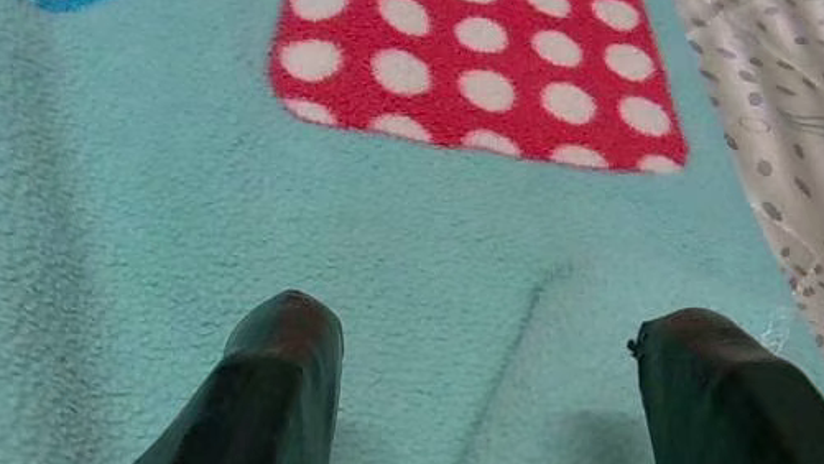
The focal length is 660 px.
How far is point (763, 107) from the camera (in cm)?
25.5
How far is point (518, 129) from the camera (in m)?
0.205
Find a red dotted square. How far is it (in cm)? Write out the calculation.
Location: (443, 28)
Opposite edges: (284, 1), (662, 66)
Span in the image = sqrt((662 - 284)**2 + (66 - 1)**2) = 384 px
True span ~ 13.8 cm
Distance from the camera = focal length * true span / span in the image = 660 * 13.8 / 384 = 23.7 cm
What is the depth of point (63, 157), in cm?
15.0
